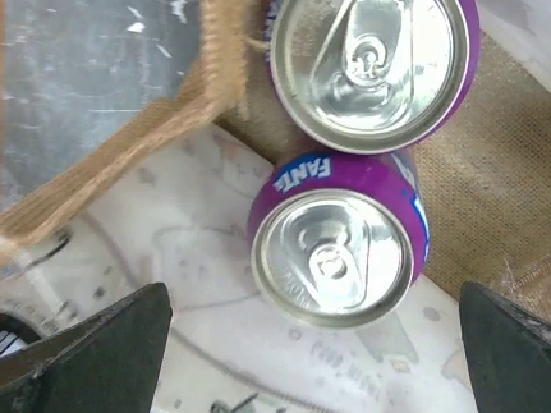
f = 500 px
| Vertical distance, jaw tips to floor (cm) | 13.1 |
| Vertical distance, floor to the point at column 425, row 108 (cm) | 11.1 |
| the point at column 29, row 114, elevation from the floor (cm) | 0.0 |
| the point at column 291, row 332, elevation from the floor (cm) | 10.5 |
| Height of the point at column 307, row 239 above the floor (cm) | 11.2 |
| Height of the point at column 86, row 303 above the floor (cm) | 14.9 |
